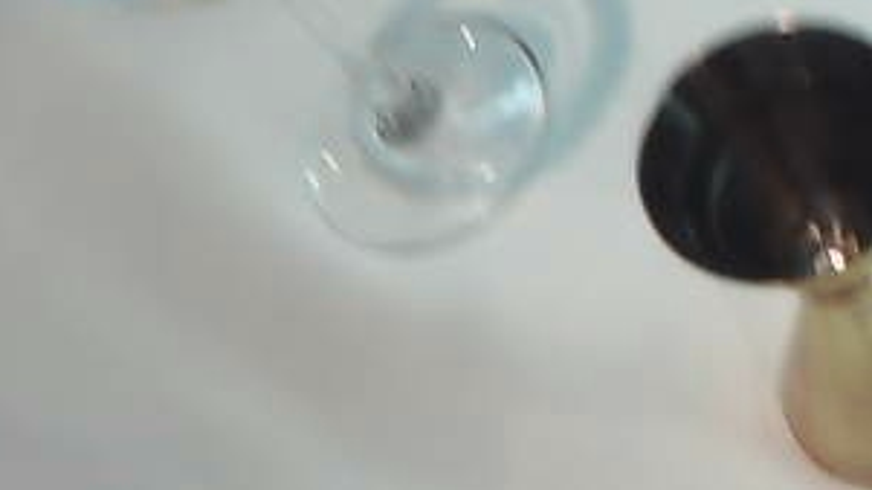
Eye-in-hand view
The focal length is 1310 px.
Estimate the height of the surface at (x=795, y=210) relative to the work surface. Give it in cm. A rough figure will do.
11
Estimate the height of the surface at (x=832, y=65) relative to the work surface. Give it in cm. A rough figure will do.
12
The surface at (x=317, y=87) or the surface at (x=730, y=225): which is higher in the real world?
surface at (x=730, y=225)
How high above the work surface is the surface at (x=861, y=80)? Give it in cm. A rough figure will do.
12
